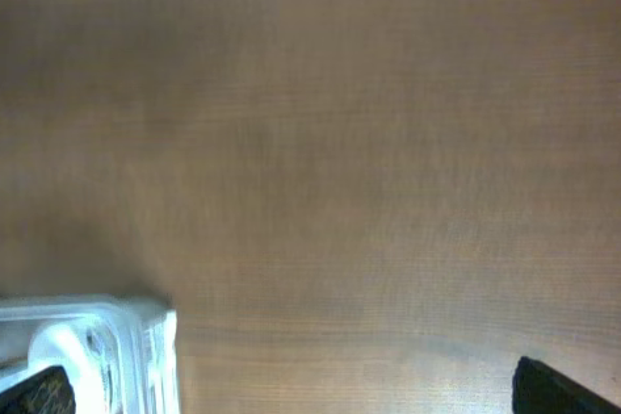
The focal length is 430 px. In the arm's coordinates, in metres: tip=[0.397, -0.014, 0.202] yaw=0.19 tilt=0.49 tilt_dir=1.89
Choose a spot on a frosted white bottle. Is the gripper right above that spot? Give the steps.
Frosted white bottle: at (74, 345)
Where the gripper would land: (296, 301)
Offset right in the picture ≈ -0.111 m
Offset up in the picture ≈ -0.014 m
Picture right, in the arm's axes = (cos(yaw), sin(yaw)) = (cos(0.19), sin(0.19)) = (0.982, 0.189)
Picture up, in the arm's axes = (-sin(yaw), cos(yaw)) = (-0.189, 0.982)
Move = offset right · picture right + offset up · picture up = -0.111 · (0.982, 0.189) + (-0.014) · (-0.189, 0.982) = (-0.106, -0.035) m
Goal = tip + move = (0.397, -0.014) + (-0.106, -0.035) = (0.291, -0.049) m
Distance to move = √((-0.106)² + (-0.035)²) = 0.112 m
Lined up (within 0.02 m)? 0.112 ≥ 0.02, so no
